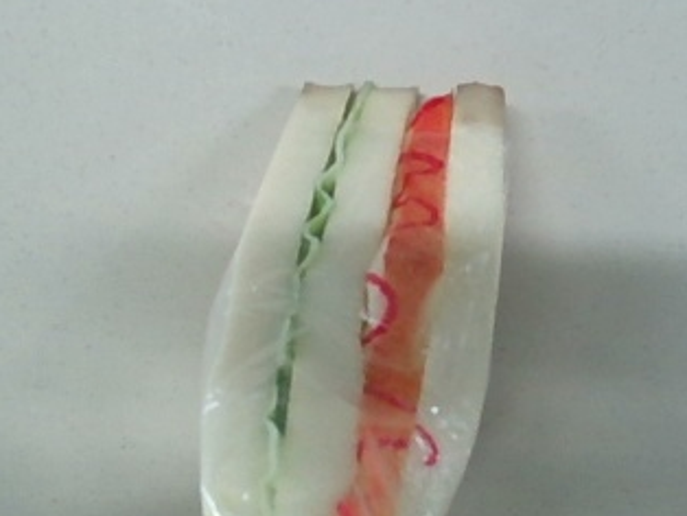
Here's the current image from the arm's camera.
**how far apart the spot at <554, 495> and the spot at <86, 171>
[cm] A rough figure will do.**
Straight line: 14 centimetres.

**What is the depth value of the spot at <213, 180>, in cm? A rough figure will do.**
Depth: 20 centimetres.

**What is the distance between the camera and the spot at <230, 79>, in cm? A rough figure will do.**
Around 20 centimetres.

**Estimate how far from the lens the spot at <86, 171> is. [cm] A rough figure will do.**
About 20 centimetres from the camera.

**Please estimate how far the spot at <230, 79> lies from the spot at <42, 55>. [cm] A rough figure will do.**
It's about 4 centimetres.

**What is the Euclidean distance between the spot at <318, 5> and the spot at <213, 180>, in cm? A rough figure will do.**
Somewhere around 5 centimetres.

